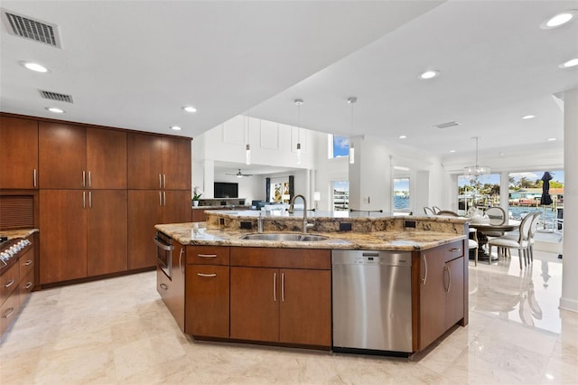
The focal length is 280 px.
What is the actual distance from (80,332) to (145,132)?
289 cm

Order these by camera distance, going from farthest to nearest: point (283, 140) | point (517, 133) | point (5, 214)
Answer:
point (283, 140) > point (517, 133) > point (5, 214)

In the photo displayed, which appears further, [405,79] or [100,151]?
[100,151]

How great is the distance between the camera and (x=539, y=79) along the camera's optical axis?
9.12ft

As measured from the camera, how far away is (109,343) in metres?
2.35

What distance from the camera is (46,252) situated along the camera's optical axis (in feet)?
12.0

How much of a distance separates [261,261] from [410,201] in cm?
650

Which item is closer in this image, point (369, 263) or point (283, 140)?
point (369, 263)

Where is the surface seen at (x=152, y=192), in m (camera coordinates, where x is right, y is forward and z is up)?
(-2.18, 4.47, -0.01)

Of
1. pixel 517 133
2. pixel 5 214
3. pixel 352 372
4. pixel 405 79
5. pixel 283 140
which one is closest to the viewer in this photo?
pixel 352 372

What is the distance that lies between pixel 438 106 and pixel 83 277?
535 centimetres

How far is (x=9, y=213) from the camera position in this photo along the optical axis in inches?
136

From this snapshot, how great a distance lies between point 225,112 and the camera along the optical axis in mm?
3352

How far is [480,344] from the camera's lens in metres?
2.31

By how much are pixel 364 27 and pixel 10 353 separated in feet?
11.5

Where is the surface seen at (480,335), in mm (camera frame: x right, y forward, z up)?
(1684, 2459, -1256)

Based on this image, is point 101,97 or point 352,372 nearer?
point 352,372

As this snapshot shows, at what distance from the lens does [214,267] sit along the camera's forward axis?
89.2 inches

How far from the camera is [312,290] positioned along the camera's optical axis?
7.06 ft

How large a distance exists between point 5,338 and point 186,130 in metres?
3.05

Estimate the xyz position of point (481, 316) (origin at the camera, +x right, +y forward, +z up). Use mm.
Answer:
(1955, 2842, -1259)

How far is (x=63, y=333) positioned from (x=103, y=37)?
2509 mm

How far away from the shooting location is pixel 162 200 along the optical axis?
14.9 feet
